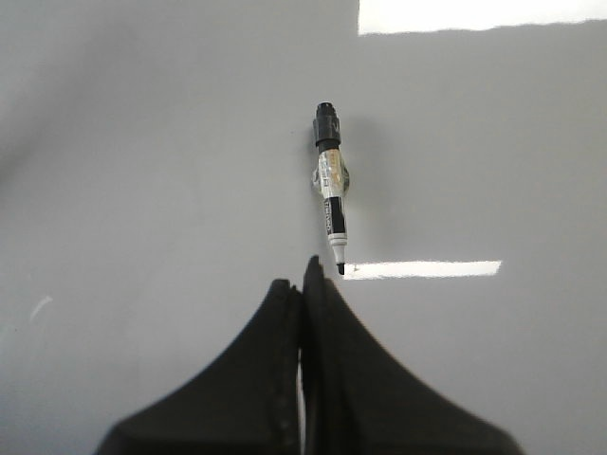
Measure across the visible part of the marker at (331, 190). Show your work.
Real size ~ 11.3 cm
Endpoints: (331, 103), (331, 245)
Size in pixels = 245 - 103 = 142 px
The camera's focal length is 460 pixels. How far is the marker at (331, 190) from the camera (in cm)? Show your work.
Depth = focal length * real size / size in pixels = 460 * 11.3 / 142 = 36.6 cm
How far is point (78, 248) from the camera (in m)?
0.377
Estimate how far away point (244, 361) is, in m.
0.080
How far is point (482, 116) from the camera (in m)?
0.392
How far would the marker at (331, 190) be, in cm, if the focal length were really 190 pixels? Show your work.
Depth = focal length * real size / size in pixels = 190 * 11.3 / 142 = 15.1 cm
